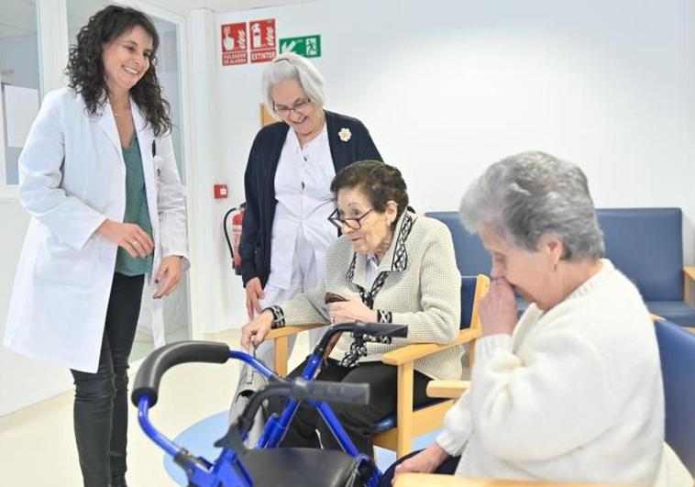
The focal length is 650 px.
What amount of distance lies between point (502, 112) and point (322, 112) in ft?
7.57

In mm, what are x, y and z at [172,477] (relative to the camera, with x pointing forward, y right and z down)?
(2453, -659, 882)

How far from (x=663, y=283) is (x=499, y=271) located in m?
3.16

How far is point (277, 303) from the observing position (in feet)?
7.82

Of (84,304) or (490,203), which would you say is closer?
(490,203)

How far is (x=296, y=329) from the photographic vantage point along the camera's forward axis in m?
2.10

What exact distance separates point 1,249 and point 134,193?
154cm

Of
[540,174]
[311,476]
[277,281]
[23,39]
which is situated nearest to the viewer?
[540,174]

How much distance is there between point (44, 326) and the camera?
1.87 m

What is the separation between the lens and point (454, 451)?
1387 millimetres

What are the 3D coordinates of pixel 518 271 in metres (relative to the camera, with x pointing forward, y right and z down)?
(1.10, 0.29, 0.05)

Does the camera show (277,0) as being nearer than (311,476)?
No

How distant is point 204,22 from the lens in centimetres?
473

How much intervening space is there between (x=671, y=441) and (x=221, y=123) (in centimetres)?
425

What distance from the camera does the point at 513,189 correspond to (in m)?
1.06

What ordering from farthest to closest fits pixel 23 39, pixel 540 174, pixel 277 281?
pixel 23 39
pixel 277 281
pixel 540 174

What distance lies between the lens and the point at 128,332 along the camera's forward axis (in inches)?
80.8

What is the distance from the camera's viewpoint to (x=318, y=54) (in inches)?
184

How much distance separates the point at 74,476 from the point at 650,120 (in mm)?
3699

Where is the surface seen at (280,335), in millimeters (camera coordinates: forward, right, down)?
(2047, -212, 288)

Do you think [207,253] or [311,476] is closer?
[311,476]

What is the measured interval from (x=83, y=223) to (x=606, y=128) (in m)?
3.38

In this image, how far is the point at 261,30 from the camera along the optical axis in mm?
4801
